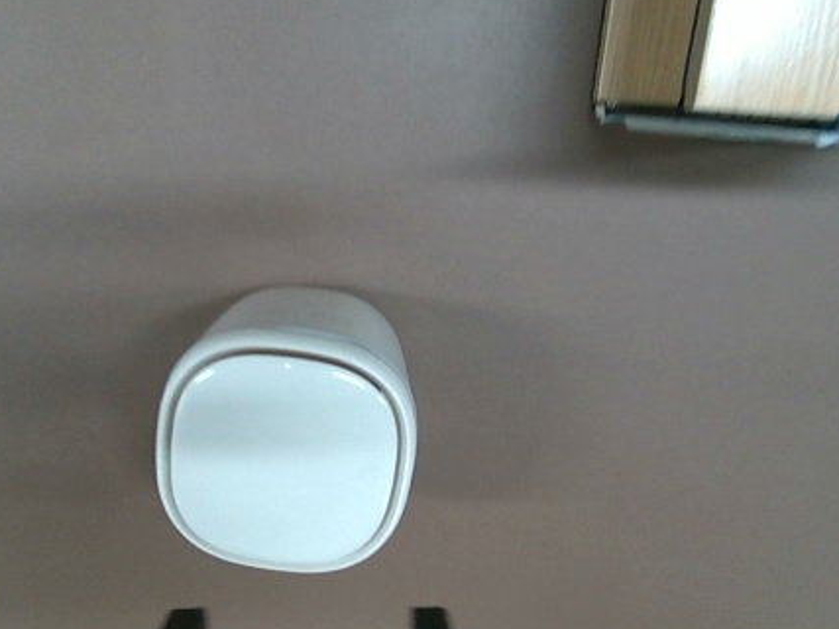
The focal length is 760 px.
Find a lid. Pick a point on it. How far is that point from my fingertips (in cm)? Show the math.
Where the fingertips would meet: at (315, 627), depth ≈ 15.5 cm
Lid: at (285, 443), depth ≈ 38.3 cm
Forward = object depth - fingertip depth = 38.3 - 15.5 = 22.8 cm
Right of the fingertips ≈ -2.9 cm
Down from the fingertips ≈ -1.5 cm
Total distance = √(forward² + right² + down²) = √(22.8² + (-2.9)² + (-1.5)²) = 23.0 cm
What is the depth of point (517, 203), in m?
0.475
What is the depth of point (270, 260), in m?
0.492
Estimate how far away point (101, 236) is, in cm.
48.9
